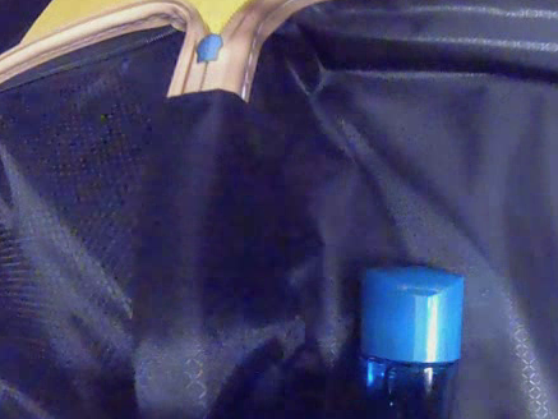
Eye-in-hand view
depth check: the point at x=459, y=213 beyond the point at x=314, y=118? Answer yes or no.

No

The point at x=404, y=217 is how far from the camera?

It's roughly 0.163 m from the lens.

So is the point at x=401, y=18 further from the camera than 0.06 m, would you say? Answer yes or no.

Yes

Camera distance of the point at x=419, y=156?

0.168 m, roughly.

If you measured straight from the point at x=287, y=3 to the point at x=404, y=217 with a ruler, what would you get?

Estimated: 0.115 m.

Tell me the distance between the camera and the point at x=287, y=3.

About 0.153 m from the camera.

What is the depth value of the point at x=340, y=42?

About 0.167 m from the camera.

